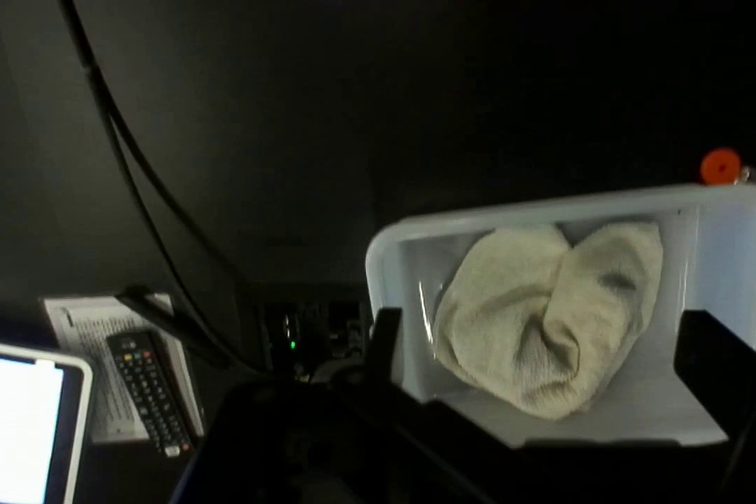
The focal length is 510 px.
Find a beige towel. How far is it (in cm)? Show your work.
Pixel: (505, 308)
Endpoints: (465, 255), (635, 342)
Size in pixels = sqrt((635 - 465)^2 + (342 - 255)^2) = 191 px
Real size: about 21.2 cm
Depth = focal length * real size / size in pixels = 510 * 21.2 / 191 = 56.6 cm
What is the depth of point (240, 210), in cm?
52.3
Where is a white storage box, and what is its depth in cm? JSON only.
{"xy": [733, 244], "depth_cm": 47.9}
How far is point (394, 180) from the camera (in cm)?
51.4
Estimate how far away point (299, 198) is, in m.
0.519
